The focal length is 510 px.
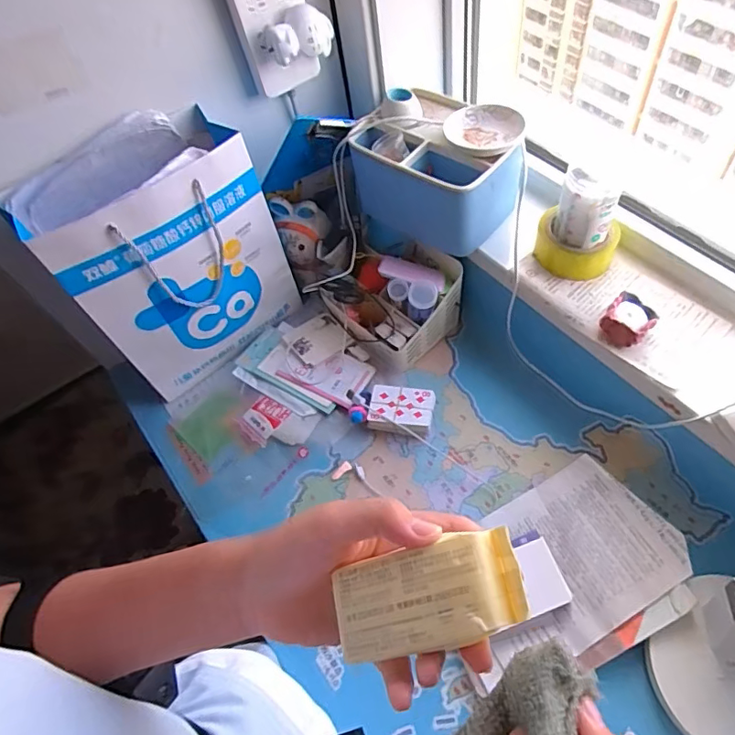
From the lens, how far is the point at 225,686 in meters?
0.417

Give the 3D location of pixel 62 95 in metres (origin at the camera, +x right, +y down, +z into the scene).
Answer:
(-0.321, -0.290, 0.587)

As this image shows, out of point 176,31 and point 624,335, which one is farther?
point 176,31

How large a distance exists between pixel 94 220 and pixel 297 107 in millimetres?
345

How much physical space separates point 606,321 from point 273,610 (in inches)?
19.05

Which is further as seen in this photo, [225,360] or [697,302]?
[225,360]

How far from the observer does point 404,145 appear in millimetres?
669

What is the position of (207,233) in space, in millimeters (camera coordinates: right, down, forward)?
(-192, -164, 656)

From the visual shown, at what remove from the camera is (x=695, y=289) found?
1.985 ft

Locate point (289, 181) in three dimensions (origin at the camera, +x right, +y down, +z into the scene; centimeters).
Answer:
(-11.0, -27.5, 77.4)

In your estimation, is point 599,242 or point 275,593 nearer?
point 275,593

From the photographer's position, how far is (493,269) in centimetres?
69.3

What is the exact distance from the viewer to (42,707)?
0.834 ft

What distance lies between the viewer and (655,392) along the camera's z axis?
56.0 cm

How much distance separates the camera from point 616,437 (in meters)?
0.672

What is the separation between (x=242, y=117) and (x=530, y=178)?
0.415 meters

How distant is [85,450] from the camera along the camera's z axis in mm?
1515

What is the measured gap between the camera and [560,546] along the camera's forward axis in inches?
23.68

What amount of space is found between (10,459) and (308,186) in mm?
1245

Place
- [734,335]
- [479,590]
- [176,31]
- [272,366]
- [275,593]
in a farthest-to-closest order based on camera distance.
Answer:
[272,366]
[176,31]
[734,335]
[275,593]
[479,590]

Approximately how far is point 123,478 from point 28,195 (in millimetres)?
990

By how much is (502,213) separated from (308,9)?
0.338 m

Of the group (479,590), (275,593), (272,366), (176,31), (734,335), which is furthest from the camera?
(272,366)
